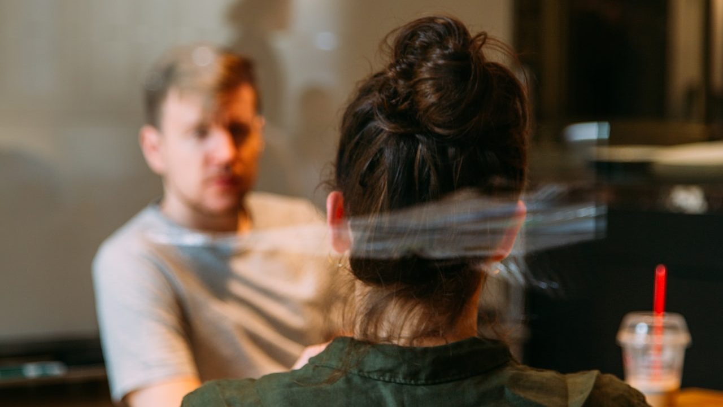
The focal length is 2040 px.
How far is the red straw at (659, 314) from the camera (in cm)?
276.6
